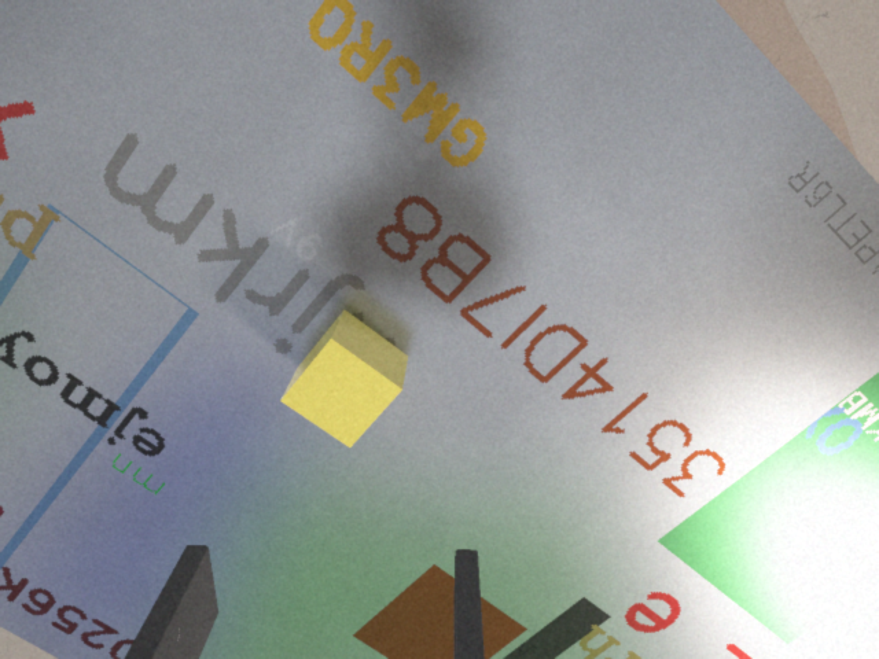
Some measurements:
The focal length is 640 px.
- Q: lateral offset of the surface at 725,390 from the end effector's fingertips. (Unit: centimeters)
= right by 10.5
- Which side would I find the surface at 683,658 on relative to my fingers, left or right?
= right
- Need the vertical delta between the gripper's pointing axis and the block in tool coordinates. (Unit: centimeters)
= up by 1.4
- What forward advance puts the fingertips level with the surface at 725,390 in centimeters? Leave out the unit.
= 7.7
